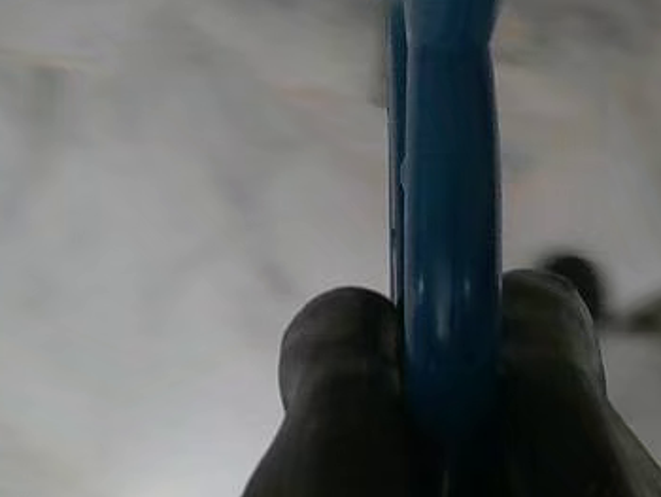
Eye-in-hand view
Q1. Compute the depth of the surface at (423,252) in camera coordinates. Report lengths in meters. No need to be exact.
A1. It's 0.07 meters away.

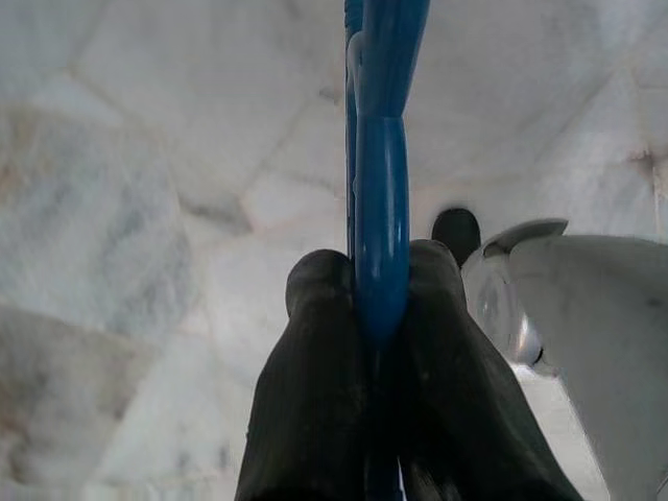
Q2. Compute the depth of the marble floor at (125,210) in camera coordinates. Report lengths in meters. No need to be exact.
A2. It's 0.63 meters away.

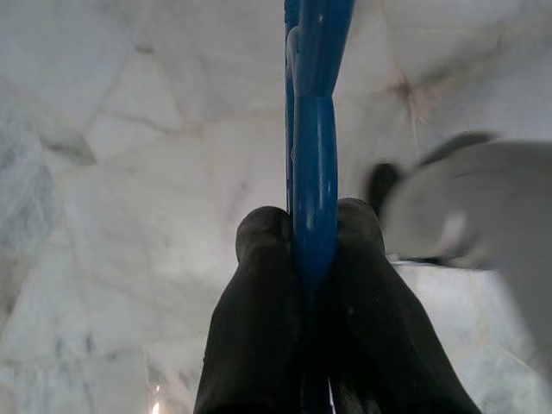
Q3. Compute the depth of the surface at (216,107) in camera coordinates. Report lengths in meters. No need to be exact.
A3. It's 0.60 meters away.

